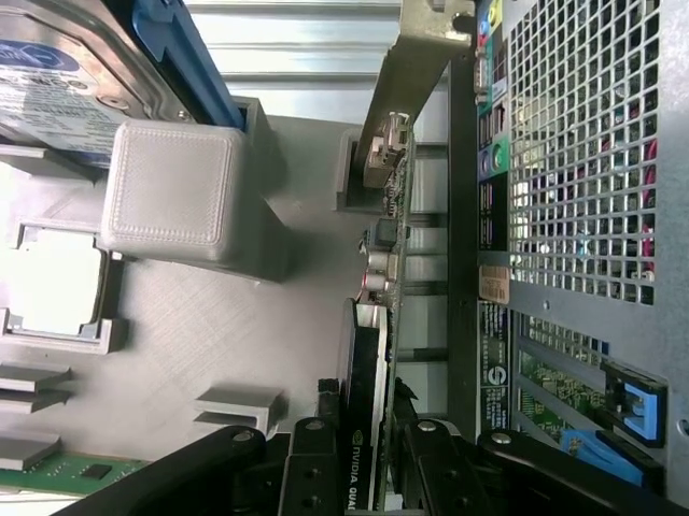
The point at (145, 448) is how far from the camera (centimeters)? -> It's roughly 23.9 centimeters from the lens.
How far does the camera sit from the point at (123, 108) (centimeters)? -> 13.5 centimeters or so.
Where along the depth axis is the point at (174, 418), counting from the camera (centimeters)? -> Roughly 24.0 centimeters.
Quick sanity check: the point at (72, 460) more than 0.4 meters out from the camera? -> No.
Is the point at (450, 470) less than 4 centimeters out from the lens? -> No.
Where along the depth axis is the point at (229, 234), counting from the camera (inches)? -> It's roughly 4.0 inches from the lens.
